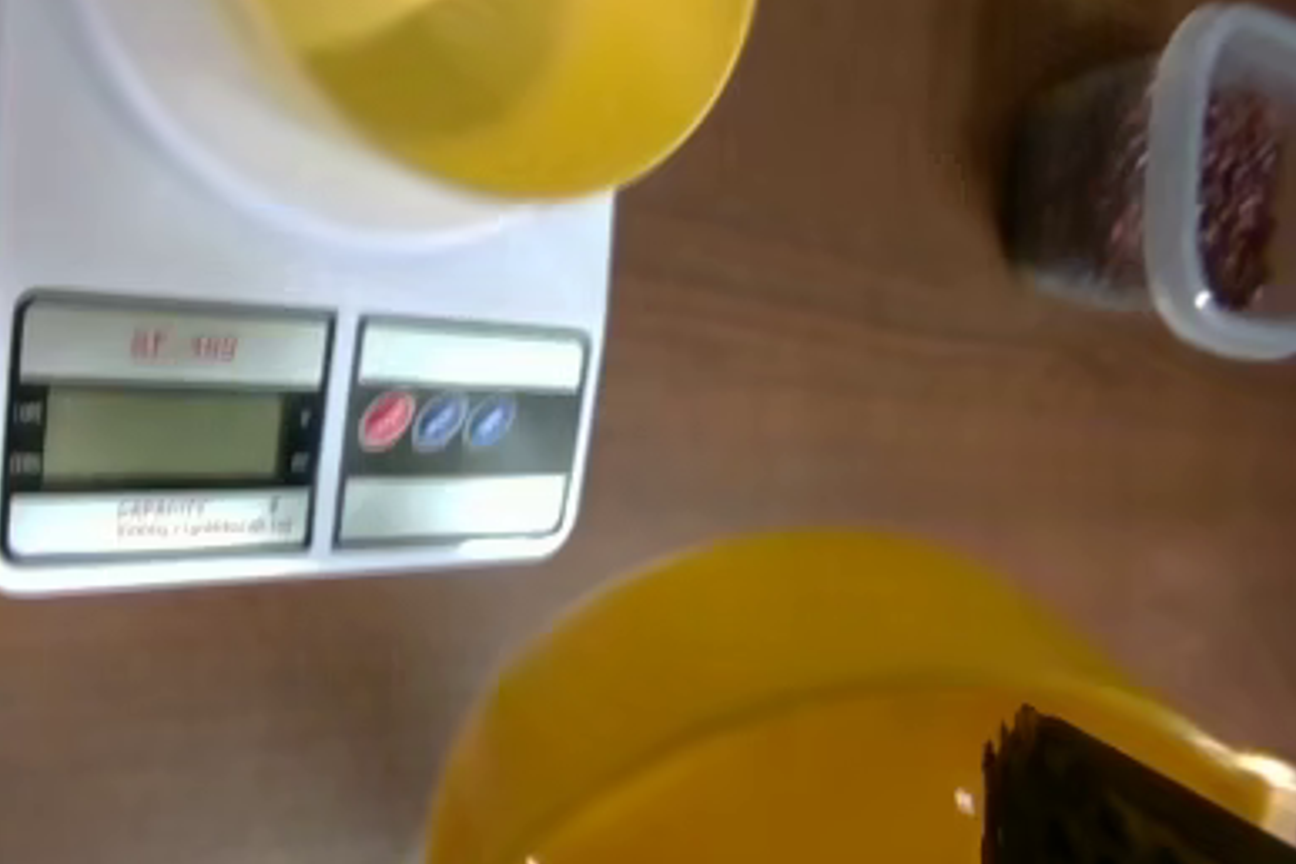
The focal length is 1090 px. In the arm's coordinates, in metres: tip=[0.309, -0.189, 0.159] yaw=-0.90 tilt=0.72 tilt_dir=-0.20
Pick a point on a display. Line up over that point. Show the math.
Display: pixel (122, 433)
Going straight down, the gripper lands at: (80, 530)
Offset right in the image: about 0.008 m
Offset up in the image: about 0.021 m
Image right, in the arm's axes = (cos(yaw), sin(yaw)) = (cos(-0.90), sin(-0.90)) = (0.622, -0.783)
Image up, in the arm's axes = (-sin(yaw), cos(yaw)) = (0.783, 0.622)
Move = offset right * image right + offset up * image up = 0.008 * (0.622, -0.783) + 0.021 * (0.783, 0.622) = (0.021, 0.007) m
Goal = tip + move = (0.309, -0.189) + (0.021, 0.007) = (0.330, -0.182) m
Length of the move = sqrt(0.021^2 + 0.007^2) = 0.022 m
Lined up before the move (within 0.02 m)? 0.022 >= 0.02, so no
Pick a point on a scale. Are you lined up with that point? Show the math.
Scale: pixel (286, 333)
Going straight down, the gripper lands at: (80, 530)
Offset right in the image: about 0.042 m
Offset up in the image: about 0.042 m
Image right, in the arm's axes = (cos(yaw), sin(yaw)) = (cos(-0.90), sin(-0.90)) = (0.622, -0.783)
Image up, in the arm's axes = (-sin(yaw), cos(yaw)) = (0.783, 0.622)
Move = offset right * image right + offset up * image up = 0.042 * (0.622, -0.783) + 0.042 * (0.783, 0.622) = (0.059, -0.007) m
Goal = tip + move = (0.309, -0.189) + (0.059, -0.007) = (0.368, -0.196) m
Length of the move = sqrt(0.059^2 + (-0.007)^2) = 0.059 m
Lined up (within 0.02 m)? 0.059 >= 0.02, so no
